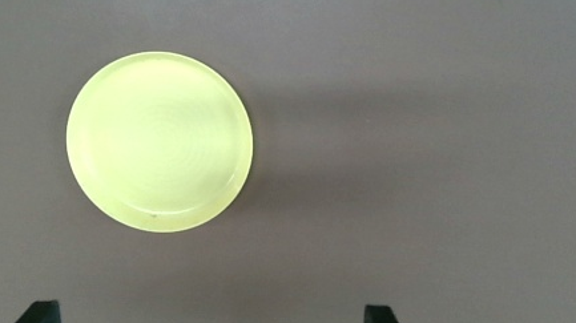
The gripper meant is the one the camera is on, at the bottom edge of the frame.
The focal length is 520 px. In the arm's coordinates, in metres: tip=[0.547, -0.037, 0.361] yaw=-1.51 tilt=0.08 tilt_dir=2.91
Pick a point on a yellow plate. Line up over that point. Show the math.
Yellow plate: pixel (160, 138)
Going straight down, the gripper lands at: (244, 119)
Gap right in the image ≈ -0.087 m
Gap up in the image ≈ -0.021 m
Image right, in the arm's axes = (cos(yaw), sin(yaw)) = (cos(-1.51), sin(-1.51)) = (0.061, -0.998)
Image up, in the arm's axes = (-sin(yaw), cos(yaw)) = (0.998, 0.061)
Move = gap right × image right + gap up × image up = -0.087 × (0.061, -0.998) + (-0.021) × (0.998, 0.061) = (-0.026, 0.086) m
Target = tip + move = (0.547, -0.037) + (-0.026, 0.086) = (0.521, 0.049) m
Distance to move = √((-0.026)² + 0.086²) = 0.090 m
Lined up already (within 0.02 m)? 0.090 ≥ 0.02, so no
